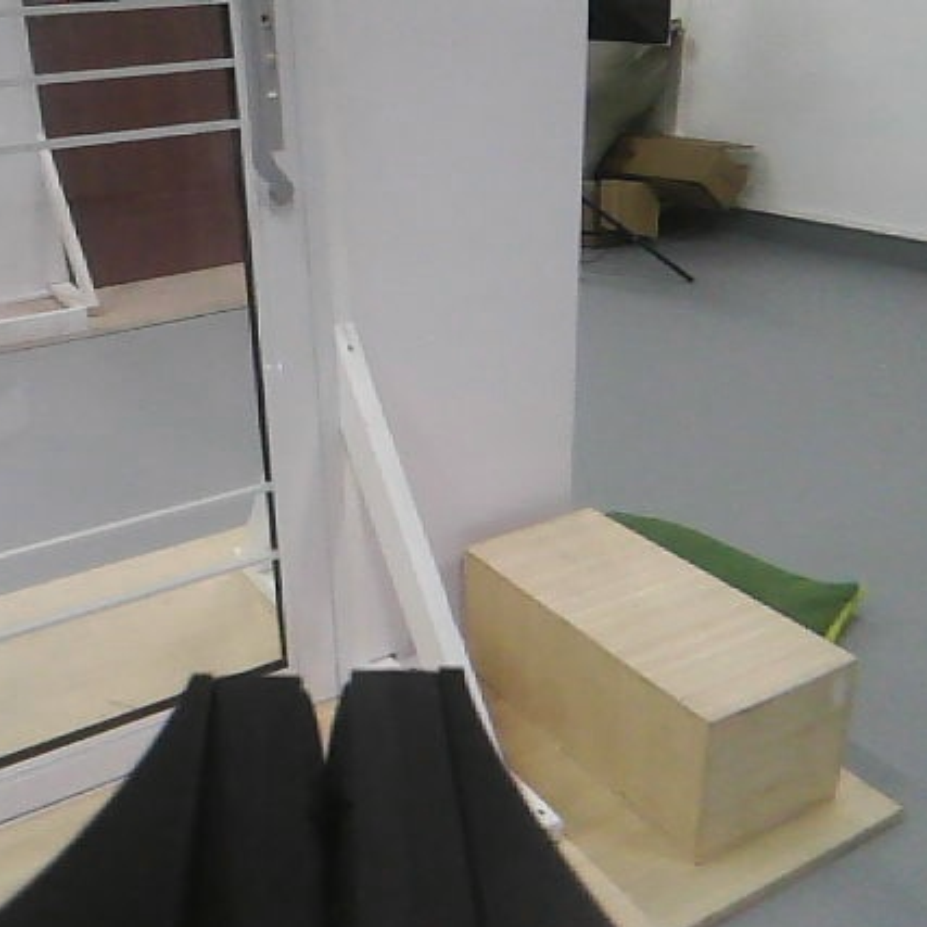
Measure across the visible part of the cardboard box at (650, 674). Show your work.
Actual span ≈ 31.0 cm
Opposite edges: (593, 776), (706, 575)
Span in the image = √((706 − 593)² + (776 − 575)²) = 231 px
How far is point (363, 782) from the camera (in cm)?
9.7
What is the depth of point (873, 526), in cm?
204.2
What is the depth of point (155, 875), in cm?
8.5
